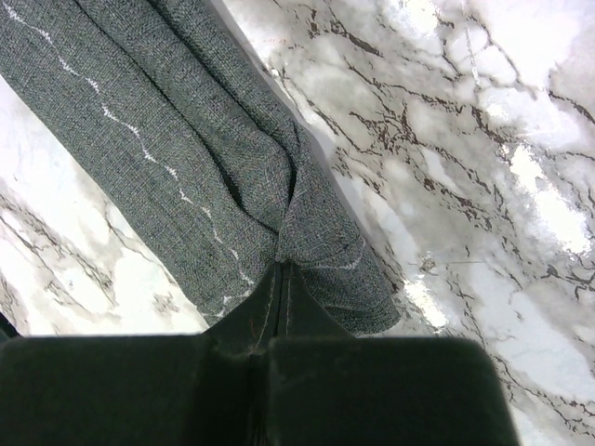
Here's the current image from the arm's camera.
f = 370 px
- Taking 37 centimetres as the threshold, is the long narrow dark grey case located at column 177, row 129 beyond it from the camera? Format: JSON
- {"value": false}
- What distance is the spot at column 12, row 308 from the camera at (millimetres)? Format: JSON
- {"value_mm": 254}
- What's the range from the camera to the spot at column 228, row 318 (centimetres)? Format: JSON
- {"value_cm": 9.0}
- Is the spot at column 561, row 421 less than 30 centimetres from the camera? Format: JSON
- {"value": true}
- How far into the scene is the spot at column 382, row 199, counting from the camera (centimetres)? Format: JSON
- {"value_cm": 14.2}
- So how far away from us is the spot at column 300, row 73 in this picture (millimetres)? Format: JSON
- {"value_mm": 135}
